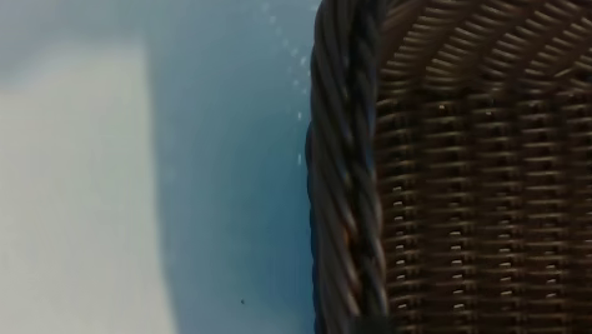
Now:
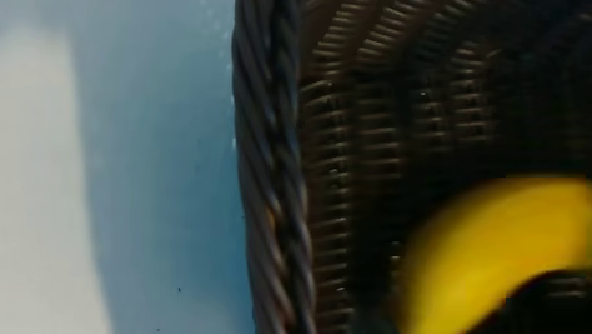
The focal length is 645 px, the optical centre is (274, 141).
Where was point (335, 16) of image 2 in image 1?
[406, 36]
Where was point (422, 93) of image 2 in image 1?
[488, 112]
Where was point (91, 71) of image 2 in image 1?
[165, 87]
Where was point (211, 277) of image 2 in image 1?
[274, 290]
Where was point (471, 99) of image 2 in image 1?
[537, 119]
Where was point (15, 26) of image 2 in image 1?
[96, 44]
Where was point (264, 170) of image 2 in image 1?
[340, 188]
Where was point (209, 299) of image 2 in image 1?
[271, 312]
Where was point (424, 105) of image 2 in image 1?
[489, 125]
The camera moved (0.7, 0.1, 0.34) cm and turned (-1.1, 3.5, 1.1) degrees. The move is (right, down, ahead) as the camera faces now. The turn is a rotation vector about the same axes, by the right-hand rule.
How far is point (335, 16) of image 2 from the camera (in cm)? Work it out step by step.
Same point in image 1: (406, 36)
Lens distortion: small
Without the rotation = (406, 36) rotated by (1.1, -3.5, -1.1) degrees = (364, 22)
Parallax in x = 364 − 335 = 29 px
Pixels from centre = 364 − 274 = 90 px
Depth = (focal length × move right − pixels from centre × move ahead) / parallax = (645 × 0.7 − 90 × 0.34) / 29 = (451.5 − 30.6) / 29 = 420.9 / 29 = 14.5 cm
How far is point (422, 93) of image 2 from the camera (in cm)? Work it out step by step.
Same point in image 1: (488, 112)
Lens distortion: small
Without the rotation = (488, 112) rotated by (1.1, -3.5, -1.1) degrees = (445, 97)
Parallax in x = 445 − 422 = 23 px
Pixels from centre = 445 − 274 = 171 px
Depth = (focal length × move right − pixels from centre × move ahead) / parallax = (645 × 0.7 − 171 × 0.34) / 23 = (451.5 − 58.14) / 23 = 393.36 / 23 = 17.1 cm
